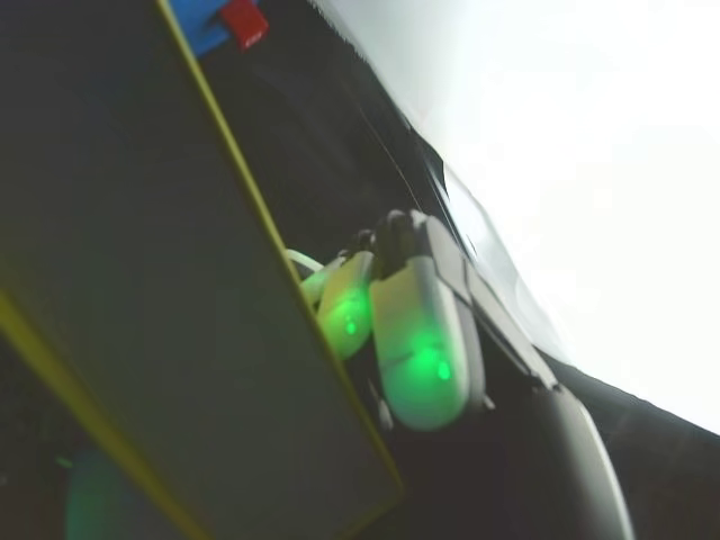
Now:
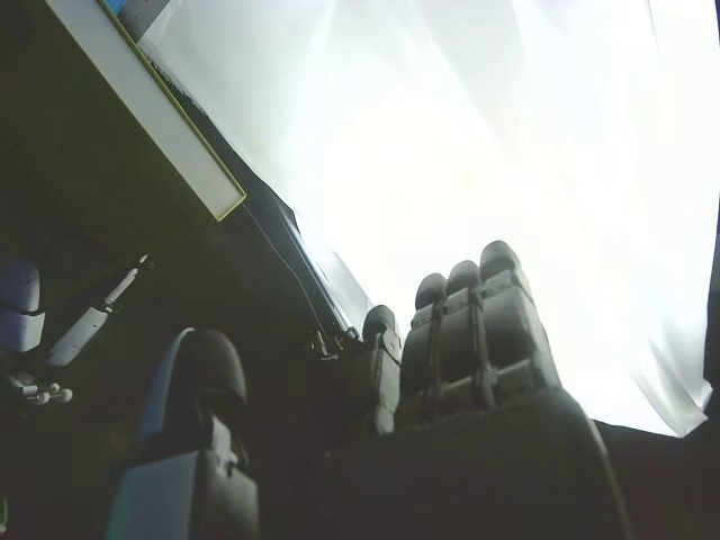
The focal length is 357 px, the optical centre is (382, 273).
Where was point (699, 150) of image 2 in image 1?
out of view
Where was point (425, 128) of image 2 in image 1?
[667, 63]
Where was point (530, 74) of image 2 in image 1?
out of view
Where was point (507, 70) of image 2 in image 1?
out of view
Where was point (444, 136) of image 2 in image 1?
[698, 74]
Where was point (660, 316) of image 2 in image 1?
out of view
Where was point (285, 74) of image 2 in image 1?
out of view
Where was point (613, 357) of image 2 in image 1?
out of view
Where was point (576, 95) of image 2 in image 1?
out of view
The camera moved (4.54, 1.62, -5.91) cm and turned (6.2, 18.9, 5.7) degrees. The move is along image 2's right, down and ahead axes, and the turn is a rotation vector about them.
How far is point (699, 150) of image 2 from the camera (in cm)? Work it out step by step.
Same point in image 1: out of view, so can't triangulate
Depth by eye ≈ 28.3 cm
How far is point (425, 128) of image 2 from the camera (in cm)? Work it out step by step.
Same point in image 1: (667, 63)
Lens distortion: too large to triangulate
Depth by eye ≈ 32.5 cm
